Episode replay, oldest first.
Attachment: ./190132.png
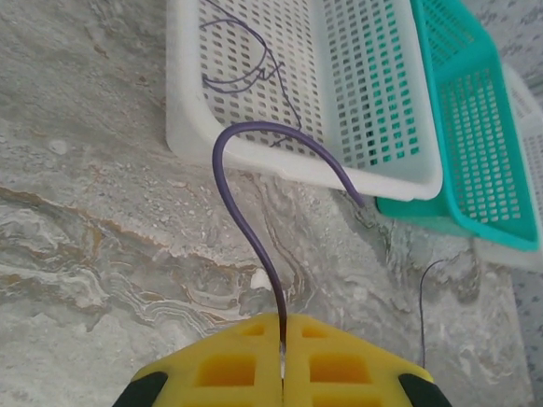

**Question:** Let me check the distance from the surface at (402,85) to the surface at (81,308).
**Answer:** 34.3 cm.

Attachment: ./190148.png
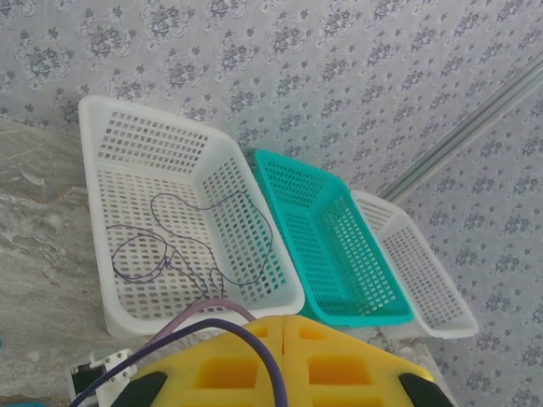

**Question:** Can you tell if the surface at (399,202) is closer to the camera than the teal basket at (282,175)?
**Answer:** No.

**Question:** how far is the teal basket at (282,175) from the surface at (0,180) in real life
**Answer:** 46.6 cm.

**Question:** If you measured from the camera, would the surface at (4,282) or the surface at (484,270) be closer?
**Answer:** The surface at (4,282).

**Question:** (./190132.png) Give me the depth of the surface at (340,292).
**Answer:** 36.8 cm.

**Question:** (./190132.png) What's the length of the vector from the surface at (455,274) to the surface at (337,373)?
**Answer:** 53.4 cm.

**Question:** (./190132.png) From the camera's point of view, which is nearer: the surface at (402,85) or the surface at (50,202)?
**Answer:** The surface at (50,202).

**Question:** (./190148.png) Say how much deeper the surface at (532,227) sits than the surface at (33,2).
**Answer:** 31.0 cm.

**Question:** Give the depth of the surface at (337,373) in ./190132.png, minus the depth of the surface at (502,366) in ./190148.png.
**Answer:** -67.5 cm.

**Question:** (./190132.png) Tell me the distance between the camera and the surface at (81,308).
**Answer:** 22.2 cm.

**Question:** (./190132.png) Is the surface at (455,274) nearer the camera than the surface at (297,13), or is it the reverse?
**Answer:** The surface at (297,13).

